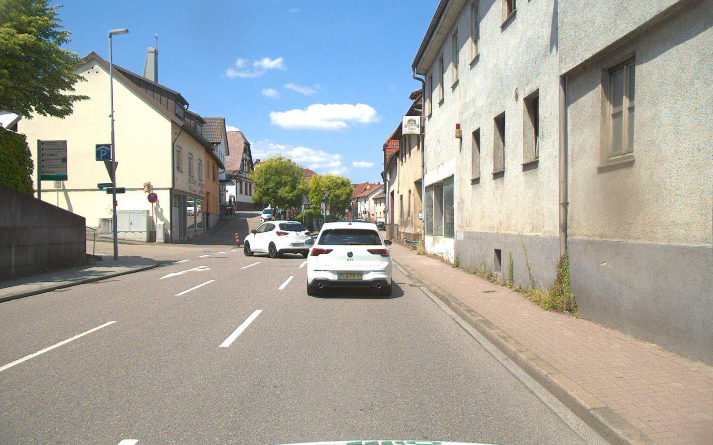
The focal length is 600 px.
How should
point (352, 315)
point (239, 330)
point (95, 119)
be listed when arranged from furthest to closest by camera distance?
point (95, 119) → point (352, 315) → point (239, 330)

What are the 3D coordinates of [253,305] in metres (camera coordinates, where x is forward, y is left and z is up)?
(10.51, 1.91, -1.44)

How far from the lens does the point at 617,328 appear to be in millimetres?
7172

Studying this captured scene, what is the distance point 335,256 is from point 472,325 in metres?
3.48

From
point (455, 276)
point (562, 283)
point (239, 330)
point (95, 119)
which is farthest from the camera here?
point (95, 119)

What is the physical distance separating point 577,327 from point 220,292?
24.2ft

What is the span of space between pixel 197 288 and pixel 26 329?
464cm

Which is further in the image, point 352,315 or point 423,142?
point 423,142

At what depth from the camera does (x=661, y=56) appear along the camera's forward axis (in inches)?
253

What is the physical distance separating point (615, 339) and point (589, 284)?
5.03 feet

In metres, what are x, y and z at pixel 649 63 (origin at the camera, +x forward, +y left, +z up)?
(6.65, -3.18, 1.65)

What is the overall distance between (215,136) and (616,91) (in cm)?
6049

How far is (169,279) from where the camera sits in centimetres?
1553

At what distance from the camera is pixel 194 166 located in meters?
43.4

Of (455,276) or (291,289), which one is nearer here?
(291,289)

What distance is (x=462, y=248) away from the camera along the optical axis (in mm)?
16818

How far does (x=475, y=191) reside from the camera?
601 inches

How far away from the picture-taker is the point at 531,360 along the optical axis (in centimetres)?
607

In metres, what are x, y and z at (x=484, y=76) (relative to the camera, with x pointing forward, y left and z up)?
(14.33, -2.91, 3.24)

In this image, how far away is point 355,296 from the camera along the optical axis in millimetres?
11887

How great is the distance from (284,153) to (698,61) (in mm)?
51696

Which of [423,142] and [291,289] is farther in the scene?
[423,142]

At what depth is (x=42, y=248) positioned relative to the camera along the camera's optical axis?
56.6 feet
